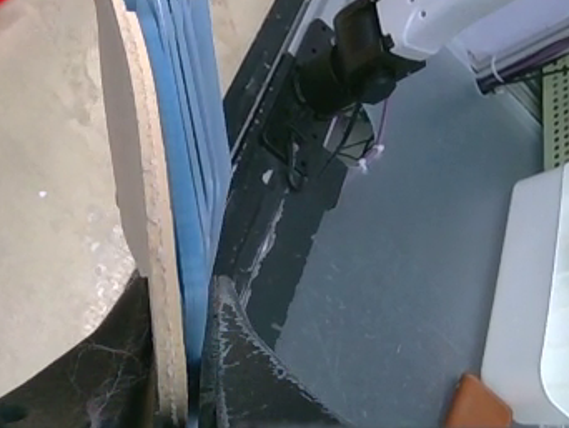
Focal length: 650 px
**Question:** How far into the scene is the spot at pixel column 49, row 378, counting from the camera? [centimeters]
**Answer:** The depth is 8.7 cm.

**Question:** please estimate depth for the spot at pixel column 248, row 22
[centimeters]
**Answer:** Roughly 69.7 cm.

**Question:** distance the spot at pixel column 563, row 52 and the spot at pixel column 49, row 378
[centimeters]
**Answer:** That's roughly 93.0 cm.

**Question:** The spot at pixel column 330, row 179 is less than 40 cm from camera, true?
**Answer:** no

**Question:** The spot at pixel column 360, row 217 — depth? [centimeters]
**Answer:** Depth: 71.8 cm.

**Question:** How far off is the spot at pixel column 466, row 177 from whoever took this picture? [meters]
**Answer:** It's roughly 0.870 m from the lens.

